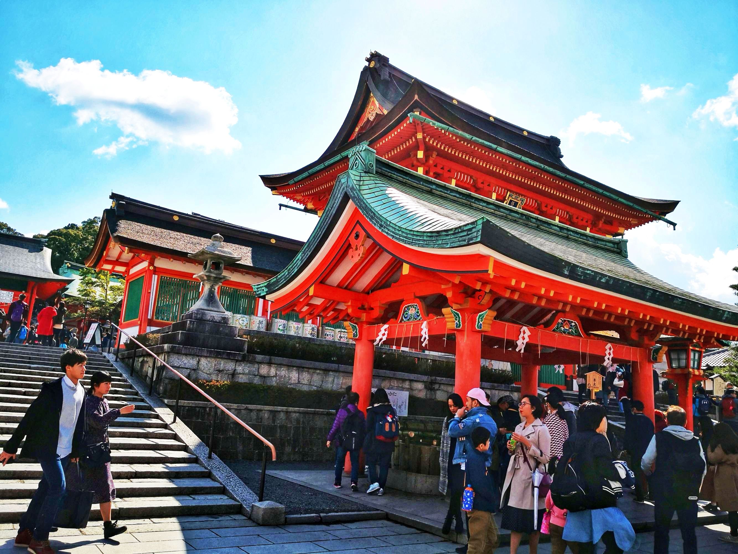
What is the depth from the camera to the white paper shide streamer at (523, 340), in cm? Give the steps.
Edge pixels: (526, 326), (518, 352)
Physical size parallel to the image plane ~ 39.2 cm
Size in the image = sqrt((526 - 518)**2 + (352 - 326)**2) = 27 px
Focal length ~ 520 px
Distance = focal length * physical size / size in the image = 520 * 39.2 / 27 = 755.0 cm
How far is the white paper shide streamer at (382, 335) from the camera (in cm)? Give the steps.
Edge pixels: (387, 323), (377, 345)
Physical size parallel to the image plane ~ 40.8 cm
Size in the image = sqrt((387 - 377)**2 + (345 - 323)**2) = 24 px
Distance = focal length * physical size / size in the image = 520 * 40.8 / 24 = 884.0 cm
